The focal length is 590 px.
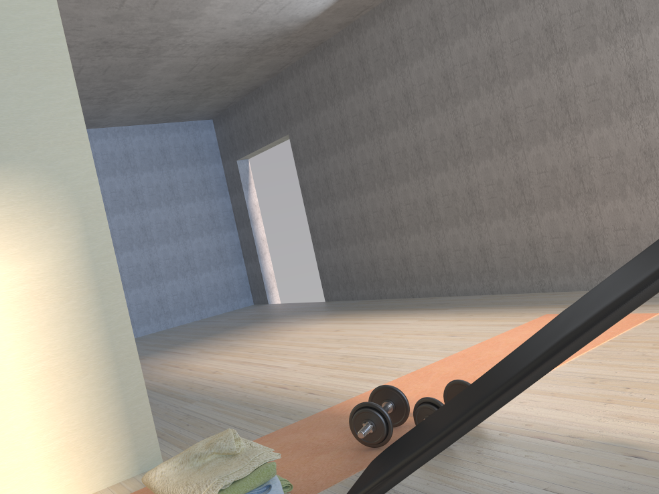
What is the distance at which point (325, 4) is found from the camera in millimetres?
5186

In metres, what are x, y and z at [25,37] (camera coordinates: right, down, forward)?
(-1.24, -0.85, 2.42)

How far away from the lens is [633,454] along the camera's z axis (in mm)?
1751

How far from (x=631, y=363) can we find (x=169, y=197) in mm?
6711

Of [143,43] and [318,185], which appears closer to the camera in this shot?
[143,43]

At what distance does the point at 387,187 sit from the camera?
586 centimetres

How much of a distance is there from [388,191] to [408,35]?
146 centimetres

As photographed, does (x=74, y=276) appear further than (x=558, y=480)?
Yes

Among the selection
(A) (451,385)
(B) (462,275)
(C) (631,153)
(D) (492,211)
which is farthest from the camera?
(B) (462,275)

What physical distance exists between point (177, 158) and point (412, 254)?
13.4 feet

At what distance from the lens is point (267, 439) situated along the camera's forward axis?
2.58 m

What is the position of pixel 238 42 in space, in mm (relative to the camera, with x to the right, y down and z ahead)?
(-865, -1950, 5663)

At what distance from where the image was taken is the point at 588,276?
4300mm

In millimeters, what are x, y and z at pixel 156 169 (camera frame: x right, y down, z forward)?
(-2359, -1054, 8089)

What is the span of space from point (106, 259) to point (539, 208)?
326 cm

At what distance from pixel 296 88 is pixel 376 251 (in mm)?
2134

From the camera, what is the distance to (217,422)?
3.03 m

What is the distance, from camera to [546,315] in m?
3.81

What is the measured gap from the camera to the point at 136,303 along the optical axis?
305 inches

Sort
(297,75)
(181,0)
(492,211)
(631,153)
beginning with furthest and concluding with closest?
(297,75) → (492,211) → (181,0) → (631,153)

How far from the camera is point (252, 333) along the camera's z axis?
5842 mm

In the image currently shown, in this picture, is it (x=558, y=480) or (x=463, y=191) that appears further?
(x=463, y=191)

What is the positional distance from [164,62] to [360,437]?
4726 mm
